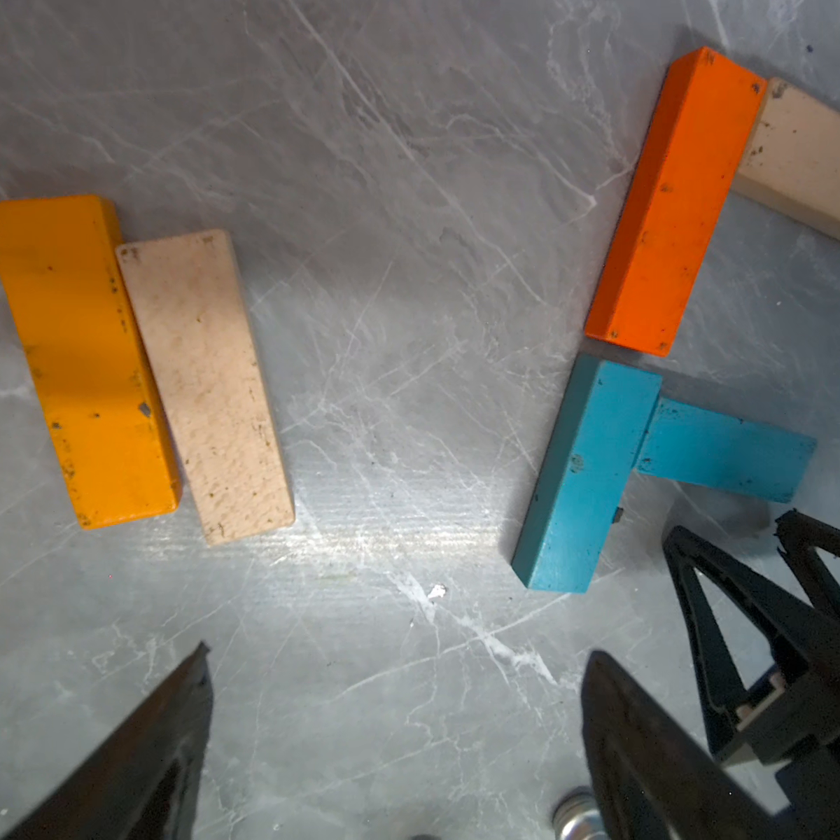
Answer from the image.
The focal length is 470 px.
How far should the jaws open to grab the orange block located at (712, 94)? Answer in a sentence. The real-world width of the orange block located at (712, 94) is close to 0.032 m.
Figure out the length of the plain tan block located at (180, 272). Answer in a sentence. The true length of the plain tan block located at (180, 272), not its pixel size, is 0.088 m.
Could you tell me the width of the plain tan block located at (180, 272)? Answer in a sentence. A gripper closing on the plain tan block located at (180, 272) needs an opening of about 0.029 m.
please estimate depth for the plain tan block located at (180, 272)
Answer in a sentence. The plain tan block located at (180, 272) sits 0.131 m from the camera.
